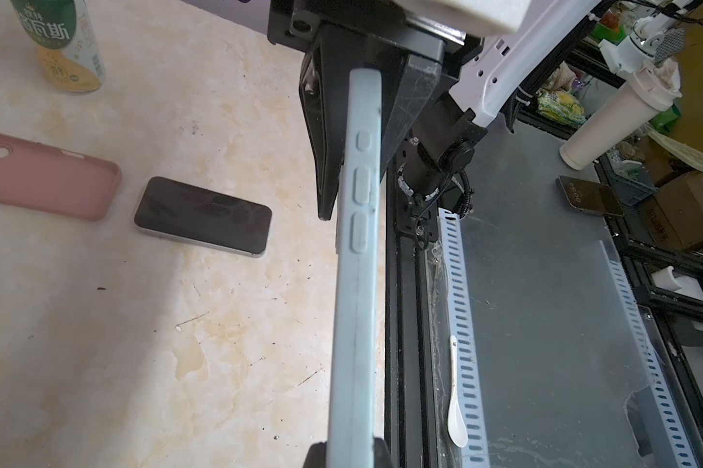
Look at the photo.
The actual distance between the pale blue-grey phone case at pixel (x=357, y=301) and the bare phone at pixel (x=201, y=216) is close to 36 cm.
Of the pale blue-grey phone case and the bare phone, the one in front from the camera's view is the pale blue-grey phone case.
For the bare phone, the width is 7 cm.
